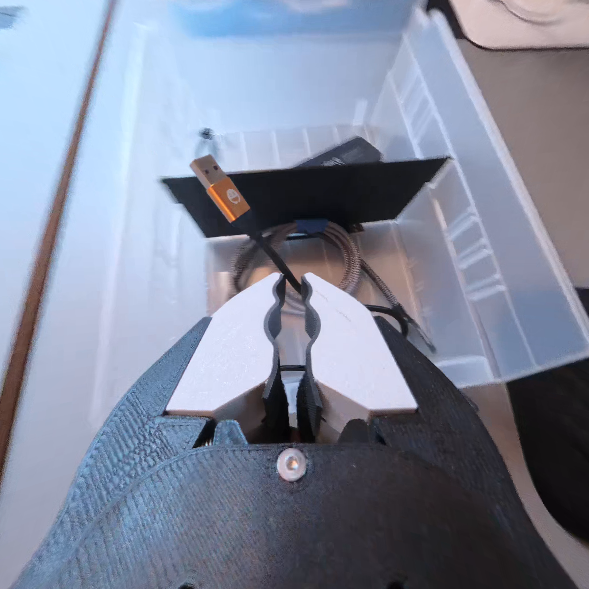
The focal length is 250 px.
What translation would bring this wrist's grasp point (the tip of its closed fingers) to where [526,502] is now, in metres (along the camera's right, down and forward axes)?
(0.165, 0.157, 0.032)

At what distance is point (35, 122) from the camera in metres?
0.254

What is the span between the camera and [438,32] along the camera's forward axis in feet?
0.571

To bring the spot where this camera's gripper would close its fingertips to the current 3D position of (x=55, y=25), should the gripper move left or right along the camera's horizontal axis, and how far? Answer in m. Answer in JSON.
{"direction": "left", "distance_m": 0.290}

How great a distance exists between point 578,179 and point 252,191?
350 mm

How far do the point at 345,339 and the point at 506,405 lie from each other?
0.651 feet

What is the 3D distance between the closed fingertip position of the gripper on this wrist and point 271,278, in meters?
0.027

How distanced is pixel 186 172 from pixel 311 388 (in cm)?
20.5

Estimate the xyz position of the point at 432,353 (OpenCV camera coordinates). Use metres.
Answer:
(0.108, 0.046, 0.193)

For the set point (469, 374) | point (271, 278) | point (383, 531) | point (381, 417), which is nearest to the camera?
point (383, 531)

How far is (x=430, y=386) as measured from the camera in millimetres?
69

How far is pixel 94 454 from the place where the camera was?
0.055m

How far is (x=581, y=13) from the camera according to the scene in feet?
1.137

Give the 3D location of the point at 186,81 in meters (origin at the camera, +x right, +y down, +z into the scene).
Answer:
(-0.096, -0.189, 0.219)

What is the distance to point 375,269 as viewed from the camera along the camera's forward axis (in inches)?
8.84

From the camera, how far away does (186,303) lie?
0.177 metres

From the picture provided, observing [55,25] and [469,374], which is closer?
[469,374]

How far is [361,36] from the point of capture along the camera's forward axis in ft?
0.679

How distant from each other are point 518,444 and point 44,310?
1.277ft

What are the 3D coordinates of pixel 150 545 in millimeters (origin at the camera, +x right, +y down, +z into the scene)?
(-23, 40, 40)

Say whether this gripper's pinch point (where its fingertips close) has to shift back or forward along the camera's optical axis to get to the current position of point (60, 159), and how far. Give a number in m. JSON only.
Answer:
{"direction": "forward", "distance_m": 0.097}

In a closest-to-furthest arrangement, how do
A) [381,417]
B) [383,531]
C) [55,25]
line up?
1. [383,531]
2. [381,417]
3. [55,25]

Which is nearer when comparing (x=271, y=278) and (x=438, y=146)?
(x=271, y=278)

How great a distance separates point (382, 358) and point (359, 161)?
0.220 m

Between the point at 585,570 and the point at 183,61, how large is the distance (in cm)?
47.7

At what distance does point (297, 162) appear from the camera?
0.847ft
